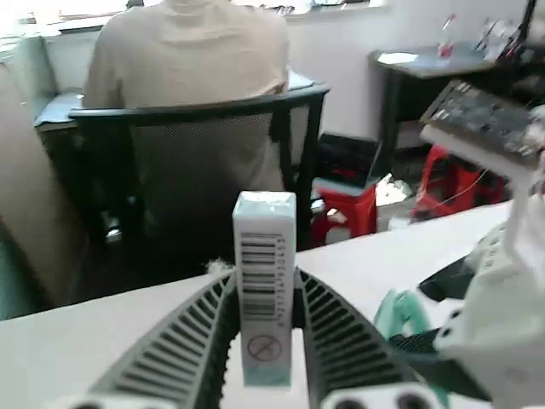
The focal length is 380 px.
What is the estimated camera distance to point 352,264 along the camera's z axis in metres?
0.585

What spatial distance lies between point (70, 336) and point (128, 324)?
0.240ft

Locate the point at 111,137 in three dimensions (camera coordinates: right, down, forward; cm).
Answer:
(-31.6, -13.2, 74.9)

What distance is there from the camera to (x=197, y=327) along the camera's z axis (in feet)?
0.314

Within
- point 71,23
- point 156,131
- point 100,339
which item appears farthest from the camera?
point 71,23

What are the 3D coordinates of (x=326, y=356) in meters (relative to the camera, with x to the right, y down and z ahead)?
(0.012, 0.035, 0.088)

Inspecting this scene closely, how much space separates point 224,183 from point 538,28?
6.062 feet

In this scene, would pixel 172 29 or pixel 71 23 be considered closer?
pixel 172 29

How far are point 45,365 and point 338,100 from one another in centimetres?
224.1

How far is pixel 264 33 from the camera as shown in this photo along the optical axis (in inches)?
33.53

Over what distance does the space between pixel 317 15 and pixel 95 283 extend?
1.793 m

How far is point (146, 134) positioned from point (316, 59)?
176.0 centimetres

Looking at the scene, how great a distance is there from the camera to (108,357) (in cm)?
46.8

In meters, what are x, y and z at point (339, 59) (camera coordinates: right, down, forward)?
(0.394, -0.878, 2.312)

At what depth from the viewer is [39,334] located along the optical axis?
50.8cm

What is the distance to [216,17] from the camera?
2.663 ft

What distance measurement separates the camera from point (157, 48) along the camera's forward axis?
78.4 centimetres

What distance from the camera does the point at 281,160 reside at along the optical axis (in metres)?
0.871

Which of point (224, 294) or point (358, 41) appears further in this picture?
point (358, 41)

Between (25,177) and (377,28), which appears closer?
(25,177)

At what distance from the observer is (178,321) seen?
9.7 cm

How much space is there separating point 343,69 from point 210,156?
1791mm

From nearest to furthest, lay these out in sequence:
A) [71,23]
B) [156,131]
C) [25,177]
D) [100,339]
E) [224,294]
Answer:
1. [224,294]
2. [100,339]
3. [156,131]
4. [25,177]
5. [71,23]
